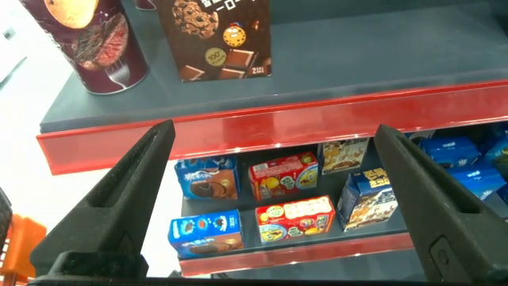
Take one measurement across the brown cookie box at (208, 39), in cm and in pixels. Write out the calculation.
Actual size ≈ 8.6 cm
Endpoints: (168, 40), (270, 39)
Apparent size = √((270 − 168)² + (40 − 39)²) = 102 px
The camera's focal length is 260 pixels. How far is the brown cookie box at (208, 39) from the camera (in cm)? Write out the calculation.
Depth = focal length × actual size ÷ apparent size = 260 × 8.6 ÷ 102 = 21.9 cm
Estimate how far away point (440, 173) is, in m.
0.090
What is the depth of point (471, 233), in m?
0.070
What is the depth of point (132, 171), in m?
0.092
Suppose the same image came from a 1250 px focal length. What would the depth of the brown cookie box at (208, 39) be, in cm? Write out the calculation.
Depth = focal length × actual size ÷ apparent size = 1250 × 8.6 ÷ 102 = 105.4 cm
